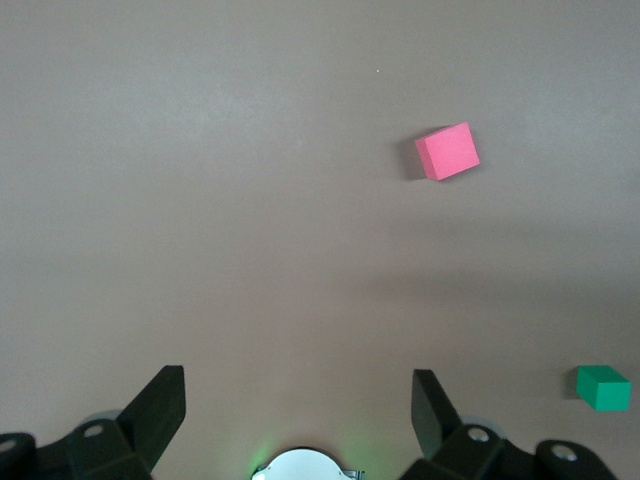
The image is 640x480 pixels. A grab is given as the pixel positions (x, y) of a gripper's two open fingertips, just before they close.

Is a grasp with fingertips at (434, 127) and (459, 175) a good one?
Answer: Yes

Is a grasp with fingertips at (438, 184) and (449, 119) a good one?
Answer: Yes

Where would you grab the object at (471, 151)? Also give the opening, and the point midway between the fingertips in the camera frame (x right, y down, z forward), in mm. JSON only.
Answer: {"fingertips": [[431, 128], [456, 175]], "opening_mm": 75, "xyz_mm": [171, -130, 545]}

